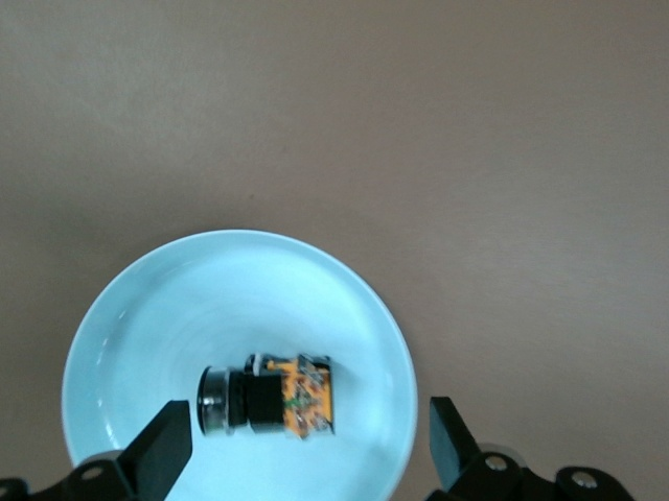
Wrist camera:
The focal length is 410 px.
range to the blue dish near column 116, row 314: 9 in.
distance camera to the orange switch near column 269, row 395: 8 in.
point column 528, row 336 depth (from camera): 9 in.
